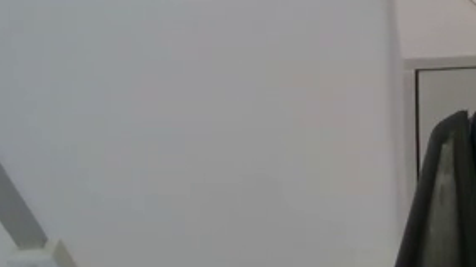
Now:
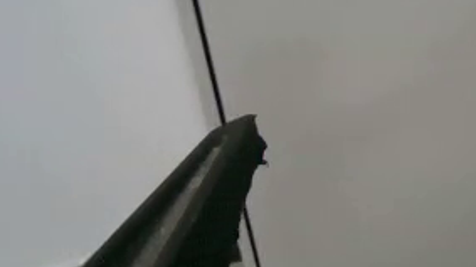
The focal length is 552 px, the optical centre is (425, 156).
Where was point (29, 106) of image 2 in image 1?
[294, 216]
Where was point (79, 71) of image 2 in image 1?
[329, 200]
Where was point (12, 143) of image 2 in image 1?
[278, 236]
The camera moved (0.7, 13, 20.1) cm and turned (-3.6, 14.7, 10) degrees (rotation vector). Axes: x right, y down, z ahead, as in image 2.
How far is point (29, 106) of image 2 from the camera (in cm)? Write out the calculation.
Same point in image 1: (294, 216)
Lens distortion: too large to triangulate
Depth by eye: about 49.5 cm
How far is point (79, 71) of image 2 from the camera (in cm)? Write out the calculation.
Same point in image 1: (329, 200)
Lens distortion: small
With the camera's turn undone = (329, 200) rotated by (3.6, -14.7, -10) degrees = (181, 198)
Shift in y = 198 - 71 = 127 px
Pixels from centre = 198 - 156 = 42 px
Depth = (focal length * move down - pixels from centre * move ahead) / shift = (552 * 13 - 42 * 20.1) / 127 = (7176 - 844.2) / 127 = 6331.8 / 127 = 49.9 cm
